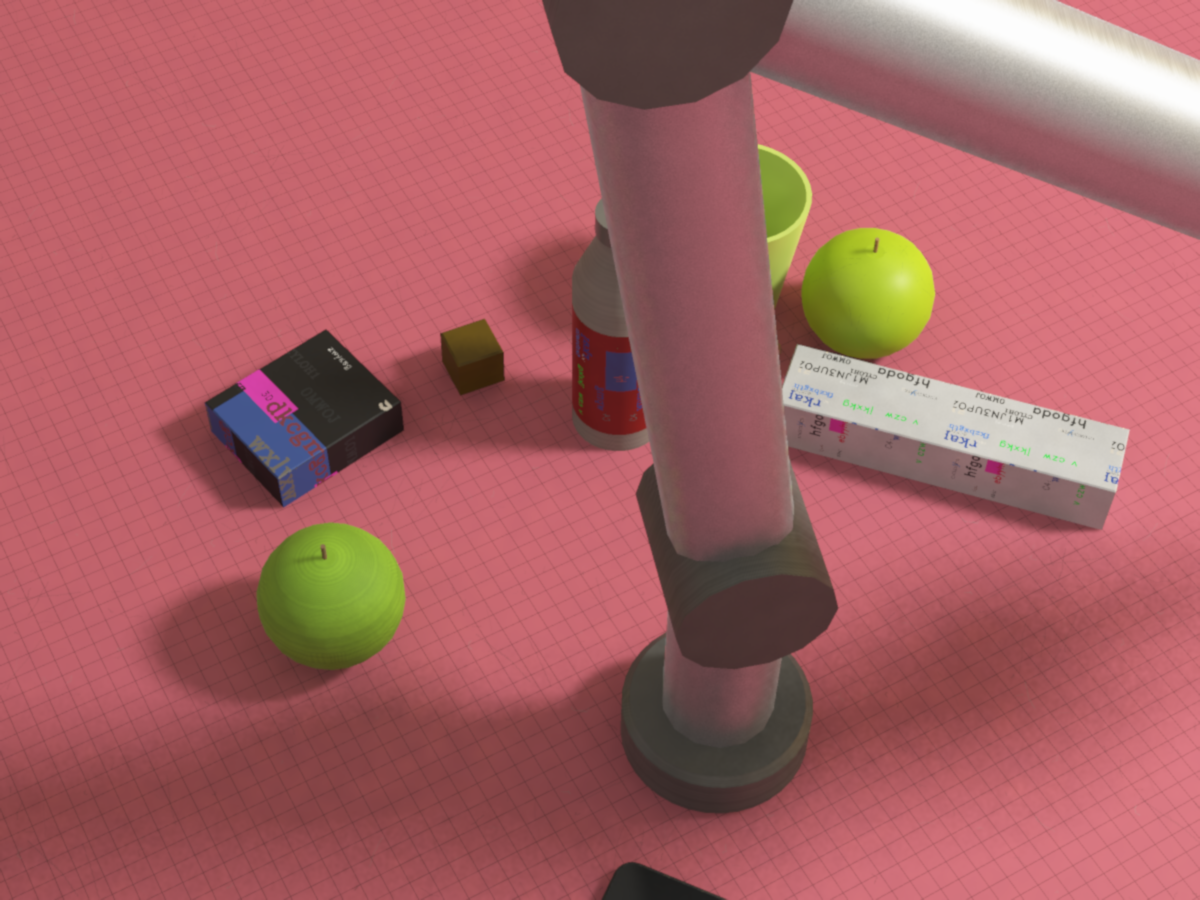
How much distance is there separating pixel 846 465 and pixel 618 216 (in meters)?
0.472

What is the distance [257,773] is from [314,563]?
111mm

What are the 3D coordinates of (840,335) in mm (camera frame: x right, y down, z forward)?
(138, -66, 1148)

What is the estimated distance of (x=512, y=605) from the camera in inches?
42.36

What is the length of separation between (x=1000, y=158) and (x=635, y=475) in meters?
0.493

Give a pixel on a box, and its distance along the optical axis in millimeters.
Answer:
[305, 417], 1117 millimeters

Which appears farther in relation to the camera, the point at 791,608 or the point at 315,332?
the point at 315,332

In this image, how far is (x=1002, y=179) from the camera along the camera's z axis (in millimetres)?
1278

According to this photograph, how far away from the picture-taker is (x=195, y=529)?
110.4cm

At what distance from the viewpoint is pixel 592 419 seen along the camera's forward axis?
1125mm

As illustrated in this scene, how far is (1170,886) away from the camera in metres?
0.981

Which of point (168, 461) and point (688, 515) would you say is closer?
point (688, 515)

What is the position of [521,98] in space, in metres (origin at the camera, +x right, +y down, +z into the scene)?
(-0.052, -0.232, 1.319)

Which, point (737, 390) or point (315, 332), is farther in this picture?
point (315, 332)

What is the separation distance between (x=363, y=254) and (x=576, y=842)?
0.419 m

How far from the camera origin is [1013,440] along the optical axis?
1102 millimetres

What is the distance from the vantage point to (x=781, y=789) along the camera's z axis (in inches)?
39.52

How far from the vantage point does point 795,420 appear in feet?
3.685
